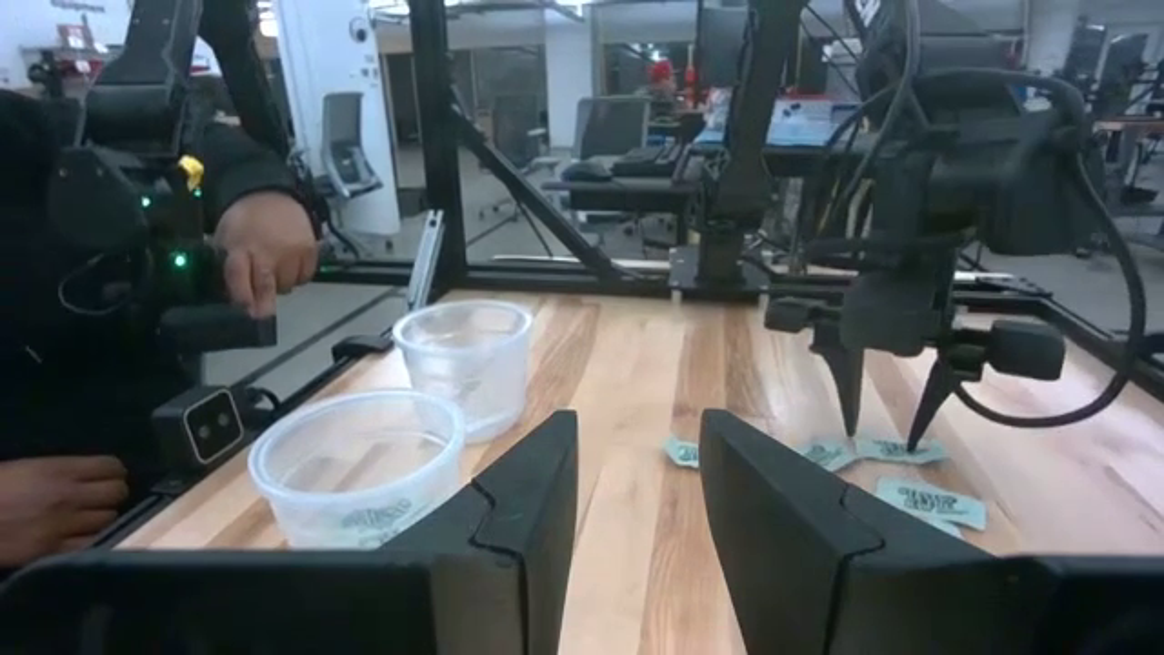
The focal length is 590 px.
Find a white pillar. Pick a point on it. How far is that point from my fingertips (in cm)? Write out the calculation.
Where the fingertips would meet: pixel (640, 430), depth ≈ 10.9 cm
White pillar: pixel (571, 39), depth ≈ 381.6 cm
Ahead = object depth - fingertip depth = 381.6 - 10.9 = 370.7 cm
Right of the fingertips ≈ -8.2 cm
Down from the fingertips ≈ -190.7 cm
Total distance = √(ahead² + right² + down²) = √(370.7² + (-8.2)² + (-190.7)²) = 417.0 cm
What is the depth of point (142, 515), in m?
0.38
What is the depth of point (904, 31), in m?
0.37
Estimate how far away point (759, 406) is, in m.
0.50
